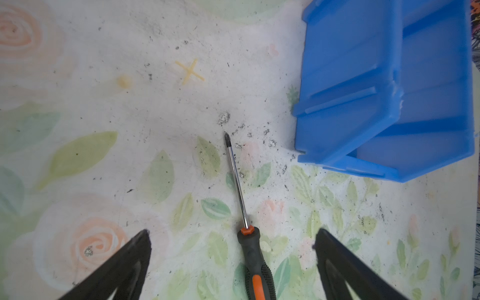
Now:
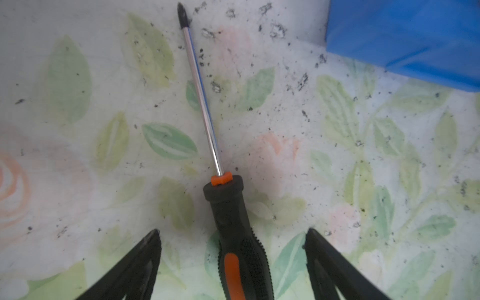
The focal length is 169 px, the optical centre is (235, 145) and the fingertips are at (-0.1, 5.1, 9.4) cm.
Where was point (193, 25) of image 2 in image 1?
[231, 141]
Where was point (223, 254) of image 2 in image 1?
[250, 276]
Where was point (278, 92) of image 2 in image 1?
[273, 175]
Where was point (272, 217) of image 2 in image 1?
[270, 250]
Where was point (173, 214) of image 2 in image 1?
[216, 254]
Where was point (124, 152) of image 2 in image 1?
[189, 217]
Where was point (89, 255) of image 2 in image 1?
[161, 291]
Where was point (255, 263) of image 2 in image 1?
[269, 279]
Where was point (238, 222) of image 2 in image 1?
[259, 255]
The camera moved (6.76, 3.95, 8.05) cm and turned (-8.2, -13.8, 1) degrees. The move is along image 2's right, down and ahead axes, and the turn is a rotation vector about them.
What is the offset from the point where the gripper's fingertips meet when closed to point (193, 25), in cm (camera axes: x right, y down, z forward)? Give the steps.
Same point in image 1: (231, 141)
Lens distortion: small
Corrected for the turn = (231, 141) rotated by (8.2, 13.8, -1) degrees = (272, 116)
Shift in y = 116 - 25 = 91 px
Pixels from centre = 116 - 145 = -29 px
Depth = (focal length * move down - pixels from centre * move ahead) / shift = (169 * 3.95 - (-29) * 8.05) / 91 = (667.55 - (-233.45)) / 91 = 901 / 91 = 9.9 cm
Right of the camera: about -2.5 cm
Down from the camera: about -6.6 cm
From the fingertips = (right, down, depth) - fingertips = (-2.5, -6.6, 9.9) - (-0.1, 5.1, 9.4) = (-2.4, -11.7, 0.5) cm
Is that point where the fingertips would close? no
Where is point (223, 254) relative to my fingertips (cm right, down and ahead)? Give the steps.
Same point in image 1: (250, 276)
Lens distortion: small
Corrected for the turn = (250, 276) rotated by (8.2, 13.8, -1) degrees = (291, 246)
Shift in x = 291 - 223 = 68 px
Pixels from centre = 291 - 235 = 56 px
Depth = (focal length * move right - pixels from centre * move ahead) / shift = (169 * 6.76 - 56 * 8.05) / 68 = (1142.44 - 450.8) / 68 = 691.64 / 68 = 10.2 cm
Right of the camera: about -0.7 cm
Down from the camera: about 6.2 cm
From the fingertips = (right, down, depth) - fingertips = (-0.7, 6.2, 10.2) - (-0.1, 5.1, 9.4) = (-0.6, 1.1, 0.8) cm
Is that point where the fingertips would close? maybe
